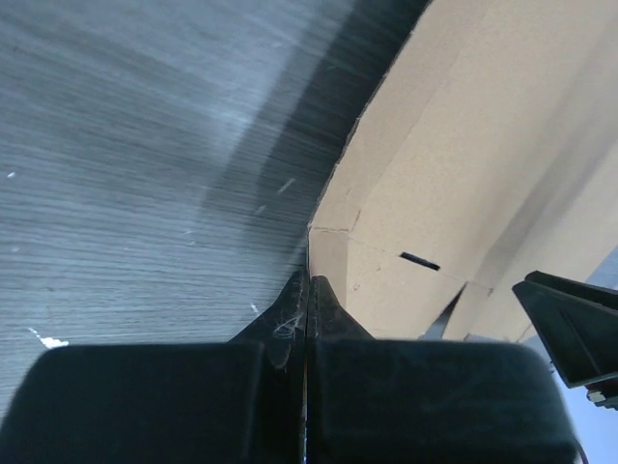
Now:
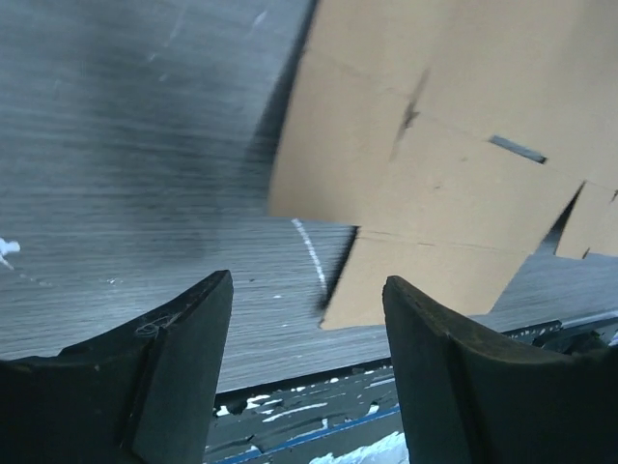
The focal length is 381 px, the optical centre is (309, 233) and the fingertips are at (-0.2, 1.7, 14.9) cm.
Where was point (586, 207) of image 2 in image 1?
[468, 300]
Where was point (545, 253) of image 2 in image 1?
[433, 336]
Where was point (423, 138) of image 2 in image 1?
[350, 255]
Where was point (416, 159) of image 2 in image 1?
[344, 269]
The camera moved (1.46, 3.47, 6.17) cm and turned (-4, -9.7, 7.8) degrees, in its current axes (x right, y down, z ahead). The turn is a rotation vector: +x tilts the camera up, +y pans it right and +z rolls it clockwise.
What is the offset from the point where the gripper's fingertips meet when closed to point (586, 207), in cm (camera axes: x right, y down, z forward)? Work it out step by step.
Same point in image 1: (468, 300)
Lens distortion: small
Without the rotation = (468, 300) rotated by (4, 9.7, -7.8) degrees = (555, 249)
Disparity in y = 249 - 207 = 42 px
Pixels from centre = 249 - 233 = 16 px
Depth = (focal length · move down - pixels from centre · move ahead) / disparity = (381 · 3.47 - 16 · 6.17) / 42 = (1322.07 - 98.72) / 42 = 1223.35 / 42 = 29.1 cm
Right of the camera ≈ 21.6 cm
Down from the camera ≈ -2.0 cm
Offset = (right, down, depth) - fingertips = (21.6, -2.0, 29.1) - (-0.2, 1.7, 14.9) = (21.8, -3.7, 14.2) cm
Between the fingers? no
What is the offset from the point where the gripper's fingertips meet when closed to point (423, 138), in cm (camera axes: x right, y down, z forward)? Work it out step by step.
Same point in image 1: (350, 255)
Lens distortion: small
Without the rotation = (350, 255) rotated by (4, 9.7, -7.8) degrees = (418, 218)
Disparity in y = 218 - 138 = 80 px
Pixels from centre = 218 - 233 = -15 px
Depth = (focal length · move down - pixels from centre · move ahead) / disparity = (381 · 3.47 - (-15) · 6.17) / 80 = (1322.07 - (-92.55)) / 80 = 1414.62 / 80 = 17.7 cm
Right of the camera = (x - centre x) · depth / focal length = (423 - 309) · 17.7 / 381 = 5.3 cm
Down from the camera = (y - centre y) · depth / focal length = (138 - 233) · 17.7 / 381 = -4.4 cm
Offset = (right, down, depth) - fingertips = (5.3, -4.4, 17.7) - (-0.2, 1.7, 14.9) = (5.5, -6.1, 2.8) cm
Between the fingers? no
